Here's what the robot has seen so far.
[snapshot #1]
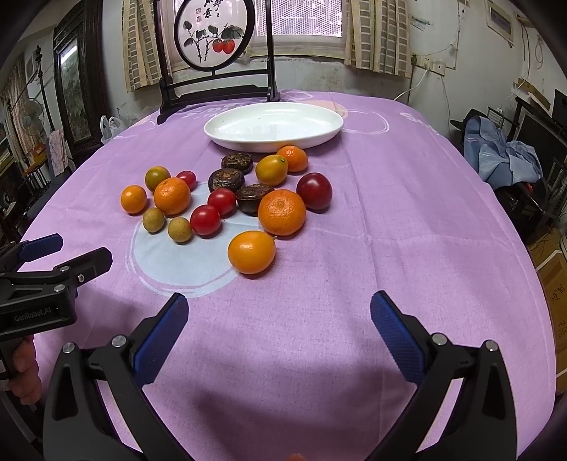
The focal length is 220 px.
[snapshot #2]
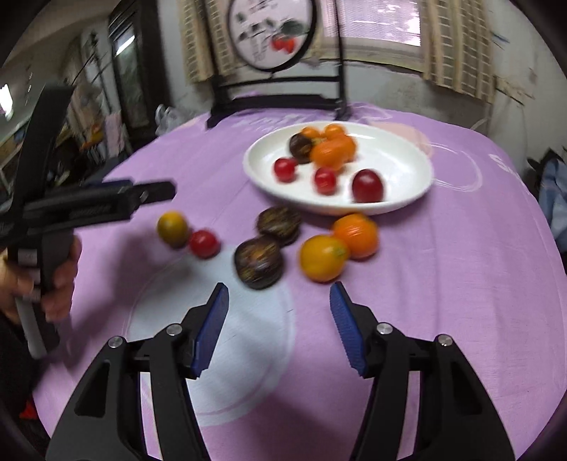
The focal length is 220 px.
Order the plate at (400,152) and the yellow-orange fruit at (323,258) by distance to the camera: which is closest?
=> the yellow-orange fruit
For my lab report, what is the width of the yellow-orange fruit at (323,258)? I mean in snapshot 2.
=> 3.7 cm
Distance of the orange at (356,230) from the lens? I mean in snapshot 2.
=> 17.5 cm
